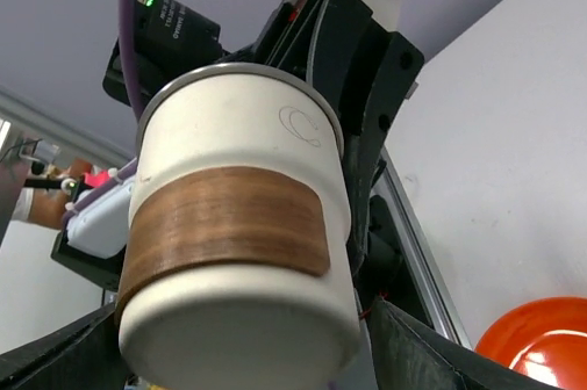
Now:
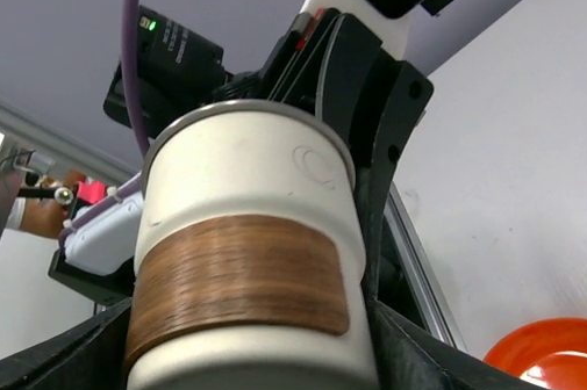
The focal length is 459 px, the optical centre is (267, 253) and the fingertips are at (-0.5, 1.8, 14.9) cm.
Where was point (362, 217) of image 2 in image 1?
[349, 179]
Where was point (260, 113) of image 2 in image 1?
[249, 75]
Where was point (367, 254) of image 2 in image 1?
[355, 215]
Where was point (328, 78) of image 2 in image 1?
[318, 47]
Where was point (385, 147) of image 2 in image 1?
[375, 116]
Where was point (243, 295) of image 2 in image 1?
[227, 237]
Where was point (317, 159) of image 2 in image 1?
[304, 119]
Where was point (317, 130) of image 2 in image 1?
[305, 93]
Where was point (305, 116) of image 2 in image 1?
[293, 80]
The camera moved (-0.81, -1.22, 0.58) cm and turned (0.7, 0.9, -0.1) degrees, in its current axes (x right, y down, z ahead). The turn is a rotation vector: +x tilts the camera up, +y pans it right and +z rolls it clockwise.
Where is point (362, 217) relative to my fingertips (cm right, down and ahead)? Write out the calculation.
In image 1: (349, 179)
Lens distortion: small
Corrected for the turn = (349, 179) rotated by (-0.7, -0.9, 0.1) degrees = (342, 185)
Disparity in y = 185 - 217 = -32 px
Pixels from centre = 185 - 253 = -68 px
Depth = (focal length · move down - pixels from centre · move ahead) / disparity = (459 · (-1.22) - (-68) · 0.58) / (-32) = (-559.98 - (-39.44)) / (-32) = -520.54 / (-32) = 16.3 cm
Right of the camera = (x - centre x) · depth / focal length = (362 - 267) · 16.3 / 459 = 3.4 cm
Down from the camera = (y - centre y) · depth / focal length = (217 - 253) · 16.3 / 459 = -1.3 cm
Offset = (right, down, depth) - fingertips = (3.4, -1.3, 16.3) - (-0.5, 1.8, 14.9) = (3.9, -3.1, 1.4) cm
Would closing now pinch that exact spot? no
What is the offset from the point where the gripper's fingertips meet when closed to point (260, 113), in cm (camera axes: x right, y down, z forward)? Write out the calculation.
In image 1: (249, 75)
Lens distortion: small
Corrected for the turn = (249, 75) rotated by (-0.7, -0.9, 0.1) degrees = (242, 81)
Disparity in y = 81 - 113 = -32 px
Pixels from centre = 81 - 253 = -172 px
Depth = (focal length · move down - pixels from centre · move ahead) / disparity = (459 · (-1.22) - (-172) · 0.58) / (-32) = (-559.98 - (-99.76)) / (-32) = -460.22 / (-32) = 14.4 cm
Right of the camera = (x - centre x) · depth / focal length = (260 - 267) · 14.4 / 459 = -0.2 cm
Down from the camera = (y - centre y) · depth / focal length = (113 - 253) · 14.4 / 459 = -4.4 cm
Offset = (right, down, depth) - fingertips = (-0.2, -4.4, 14.4) - (-0.5, 1.8, 14.9) = (0.3, -6.2, -0.5) cm
Would closing now pinch that exact spot? no
